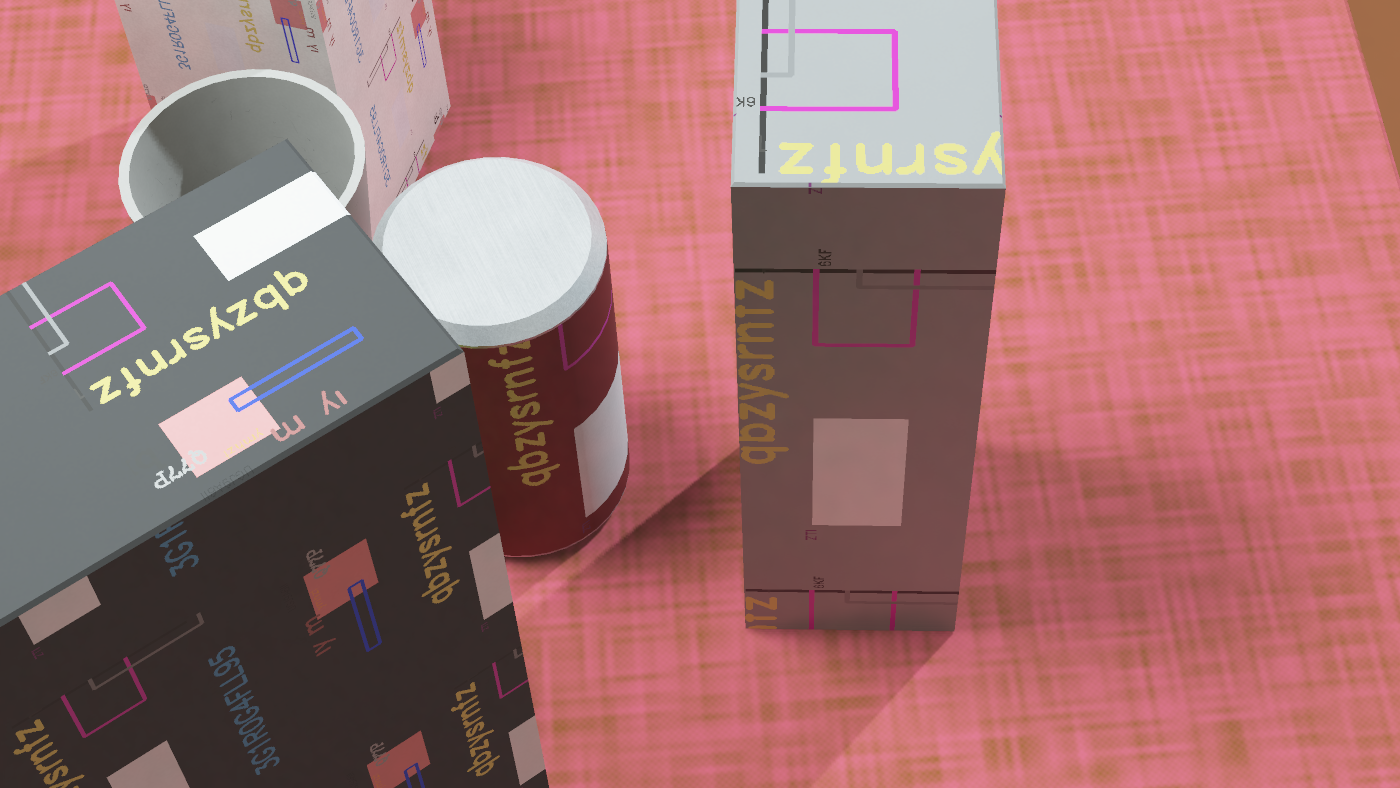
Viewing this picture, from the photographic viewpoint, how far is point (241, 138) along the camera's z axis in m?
0.745

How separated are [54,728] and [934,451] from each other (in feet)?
0.959

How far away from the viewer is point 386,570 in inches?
18.09

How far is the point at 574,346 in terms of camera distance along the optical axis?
67.8 cm

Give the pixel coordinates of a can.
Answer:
[524, 336]

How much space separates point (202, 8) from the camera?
73.9 cm

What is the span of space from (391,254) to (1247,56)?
1.140 ft

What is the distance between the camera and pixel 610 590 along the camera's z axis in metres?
0.753

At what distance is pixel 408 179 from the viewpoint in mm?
837

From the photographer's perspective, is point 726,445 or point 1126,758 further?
point 726,445

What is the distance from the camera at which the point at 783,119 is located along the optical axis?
0.575 m

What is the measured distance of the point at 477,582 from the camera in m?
0.484

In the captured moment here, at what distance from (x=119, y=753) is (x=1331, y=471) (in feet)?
1.462

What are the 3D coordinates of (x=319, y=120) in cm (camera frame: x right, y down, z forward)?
(-11.4, -8.2, 73.2)

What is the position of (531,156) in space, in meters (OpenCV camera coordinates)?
(-0.059, -0.083, 0.850)

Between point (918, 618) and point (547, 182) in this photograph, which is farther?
point (918, 618)

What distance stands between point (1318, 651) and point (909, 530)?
0.455 ft
